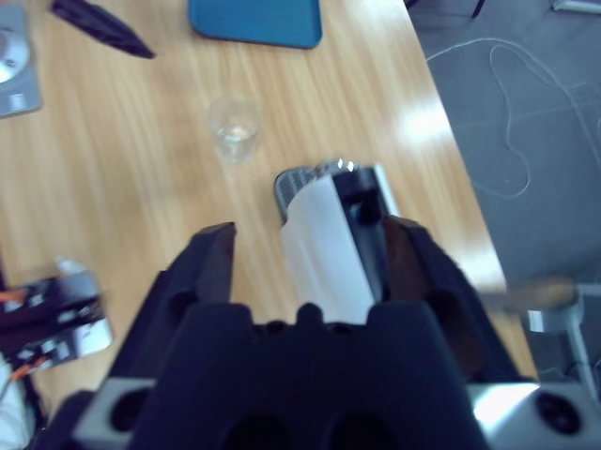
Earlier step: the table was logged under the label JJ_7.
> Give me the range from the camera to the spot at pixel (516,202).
1.62 m
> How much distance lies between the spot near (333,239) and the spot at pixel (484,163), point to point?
1.71 m
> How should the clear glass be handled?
Gently, with a light grip
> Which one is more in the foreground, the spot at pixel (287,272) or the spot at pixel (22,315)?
The spot at pixel (22,315)
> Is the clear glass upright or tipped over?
The clear glass is standing upright.
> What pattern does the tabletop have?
Wood grain
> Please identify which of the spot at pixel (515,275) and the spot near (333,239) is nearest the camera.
The spot near (333,239)
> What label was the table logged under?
JJ_7
